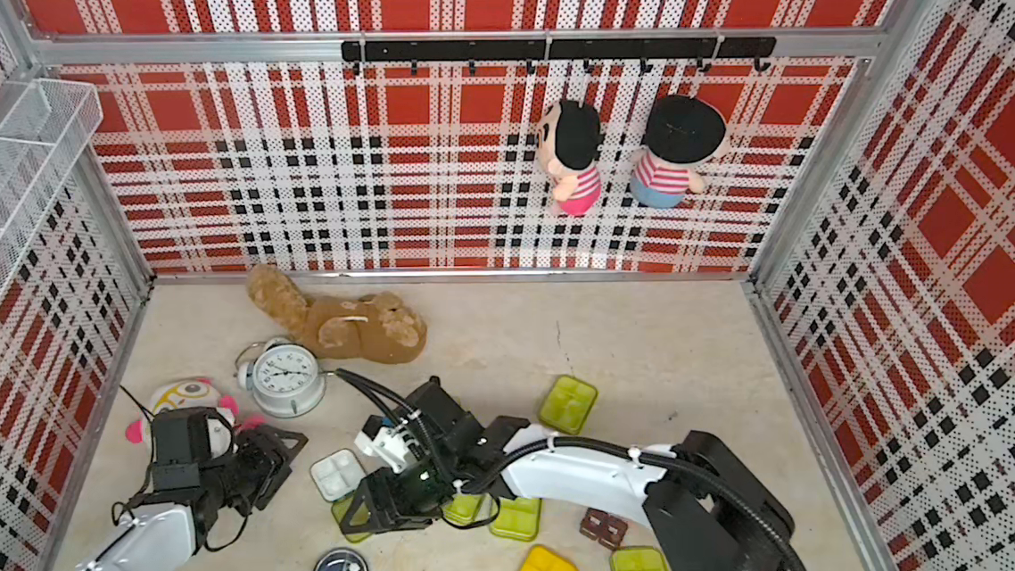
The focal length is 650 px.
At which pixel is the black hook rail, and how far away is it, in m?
(529, 50), 0.896 m
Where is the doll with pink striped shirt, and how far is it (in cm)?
(568, 132), 97.0 cm
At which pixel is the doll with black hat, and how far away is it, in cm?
(681, 130), 94.5 cm
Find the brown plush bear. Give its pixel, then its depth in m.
(367, 326), 1.044 m
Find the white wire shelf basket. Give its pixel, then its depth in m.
(0, 202), 0.805 m
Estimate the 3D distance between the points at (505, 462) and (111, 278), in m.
0.873
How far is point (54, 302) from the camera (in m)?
1.003
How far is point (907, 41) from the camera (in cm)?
88.7
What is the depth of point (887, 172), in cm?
94.2
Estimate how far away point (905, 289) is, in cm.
91.0
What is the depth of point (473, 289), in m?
1.253
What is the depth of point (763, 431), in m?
1.039
